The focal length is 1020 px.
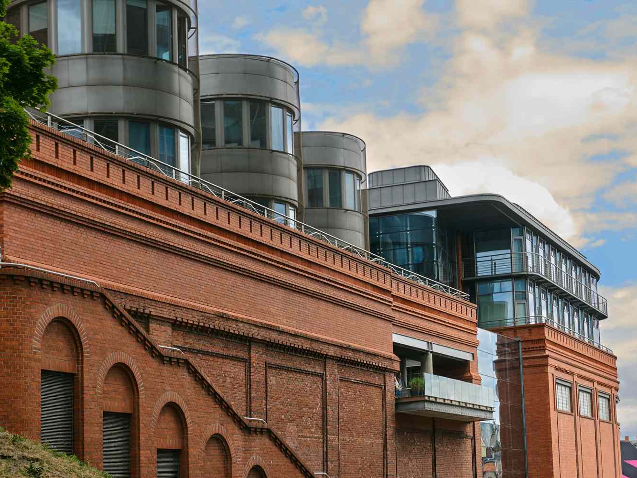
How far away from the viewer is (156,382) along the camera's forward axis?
23.3 m

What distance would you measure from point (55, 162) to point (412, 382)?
19.5 m

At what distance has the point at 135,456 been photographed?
22854mm

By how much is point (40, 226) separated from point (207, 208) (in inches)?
260

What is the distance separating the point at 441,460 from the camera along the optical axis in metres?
41.2

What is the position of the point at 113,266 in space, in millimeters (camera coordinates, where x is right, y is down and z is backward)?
(-4975, 667, -24891)

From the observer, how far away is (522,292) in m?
57.6

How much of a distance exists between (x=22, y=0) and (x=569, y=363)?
38.8m

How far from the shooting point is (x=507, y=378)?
1995 inches

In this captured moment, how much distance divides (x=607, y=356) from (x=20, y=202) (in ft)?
173

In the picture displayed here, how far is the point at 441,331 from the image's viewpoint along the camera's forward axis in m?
43.6

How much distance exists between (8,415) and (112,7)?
1559 centimetres

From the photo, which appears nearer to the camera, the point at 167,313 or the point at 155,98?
the point at 167,313

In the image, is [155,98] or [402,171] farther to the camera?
[402,171]

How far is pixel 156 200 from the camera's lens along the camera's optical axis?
2656cm

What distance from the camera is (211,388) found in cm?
2488

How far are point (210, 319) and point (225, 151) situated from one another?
14.0m

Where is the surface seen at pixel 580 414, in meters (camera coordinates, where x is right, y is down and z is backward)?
(15.28, 10.20, -59.56)

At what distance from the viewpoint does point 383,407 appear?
122 feet

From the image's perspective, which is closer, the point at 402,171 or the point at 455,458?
the point at 455,458

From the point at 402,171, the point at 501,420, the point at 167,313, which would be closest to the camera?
the point at 167,313

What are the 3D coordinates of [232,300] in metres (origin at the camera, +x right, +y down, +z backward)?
(-2.46, 1.77, -29.31)

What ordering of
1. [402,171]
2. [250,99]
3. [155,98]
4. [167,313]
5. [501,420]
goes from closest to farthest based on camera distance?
[167,313] → [155,98] → [250,99] → [501,420] → [402,171]
